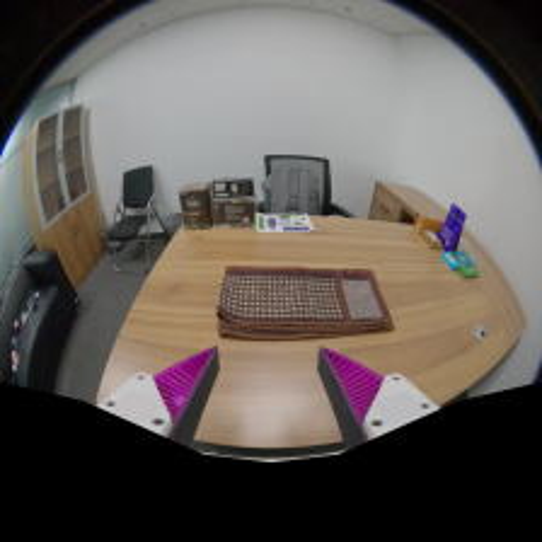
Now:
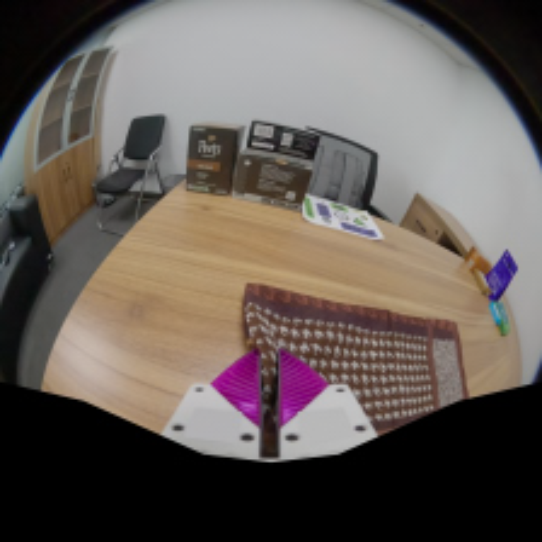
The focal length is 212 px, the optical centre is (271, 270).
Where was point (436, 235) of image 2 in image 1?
[397, 213]
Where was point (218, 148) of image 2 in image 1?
[198, 203]
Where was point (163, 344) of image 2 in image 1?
[186, 298]
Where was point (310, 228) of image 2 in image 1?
[262, 236]
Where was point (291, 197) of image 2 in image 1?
[246, 220]
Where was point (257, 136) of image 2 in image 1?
[217, 191]
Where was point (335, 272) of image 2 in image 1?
[271, 256]
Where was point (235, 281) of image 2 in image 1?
[217, 269]
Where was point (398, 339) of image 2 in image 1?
[308, 280]
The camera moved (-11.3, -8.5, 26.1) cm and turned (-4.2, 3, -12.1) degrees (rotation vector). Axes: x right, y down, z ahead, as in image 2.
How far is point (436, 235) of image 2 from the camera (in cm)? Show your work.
In image 1: (397, 213)
Lens distortion: too large to triangulate
Estimated depth ≈ 89.5 cm
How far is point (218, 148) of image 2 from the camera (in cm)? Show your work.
In image 1: (198, 203)
Lens distortion: too large to triangulate
Estimated depth ≈ 33.6 cm
